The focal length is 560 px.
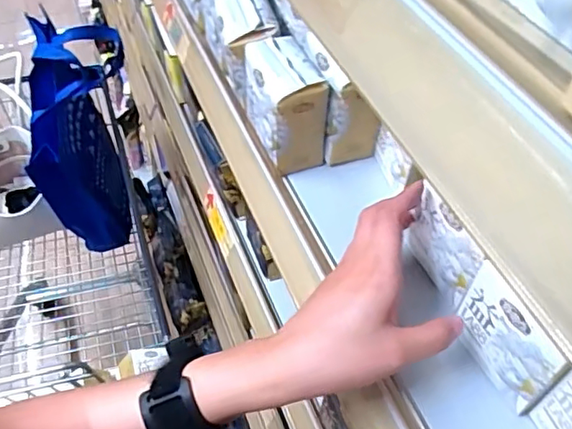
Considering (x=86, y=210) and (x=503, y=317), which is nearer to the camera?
(x=503, y=317)

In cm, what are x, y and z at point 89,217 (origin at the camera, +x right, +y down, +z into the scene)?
(-38.4, 0.6, 106.8)

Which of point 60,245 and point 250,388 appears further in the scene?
point 60,245

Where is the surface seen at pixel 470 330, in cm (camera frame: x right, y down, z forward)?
(12.0, 7.6, 37.2)

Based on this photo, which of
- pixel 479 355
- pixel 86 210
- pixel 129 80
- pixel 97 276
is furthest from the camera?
pixel 129 80

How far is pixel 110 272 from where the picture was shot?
3.899 ft

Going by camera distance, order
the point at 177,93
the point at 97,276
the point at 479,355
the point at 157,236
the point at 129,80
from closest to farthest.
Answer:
the point at 479,355 < the point at 177,93 < the point at 97,276 < the point at 157,236 < the point at 129,80

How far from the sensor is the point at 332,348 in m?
0.314

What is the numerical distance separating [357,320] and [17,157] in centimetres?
108.2

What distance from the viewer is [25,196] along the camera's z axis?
1.142 meters

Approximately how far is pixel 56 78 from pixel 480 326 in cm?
84.4

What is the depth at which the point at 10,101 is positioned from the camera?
109.6 cm

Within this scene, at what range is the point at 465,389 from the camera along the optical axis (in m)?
0.373

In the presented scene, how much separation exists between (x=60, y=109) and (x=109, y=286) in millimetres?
406

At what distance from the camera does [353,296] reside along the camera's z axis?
0.326 meters

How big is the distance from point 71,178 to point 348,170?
2.049 ft

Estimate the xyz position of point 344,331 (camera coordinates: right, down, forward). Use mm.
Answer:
(33, 66, 316)

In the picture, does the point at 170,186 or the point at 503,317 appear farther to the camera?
the point at 170,186

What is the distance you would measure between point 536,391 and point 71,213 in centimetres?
90.2

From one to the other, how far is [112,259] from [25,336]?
0.760 feet

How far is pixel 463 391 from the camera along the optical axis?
0.372m

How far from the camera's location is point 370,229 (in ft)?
1.177

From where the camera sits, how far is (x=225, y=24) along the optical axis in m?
0.493
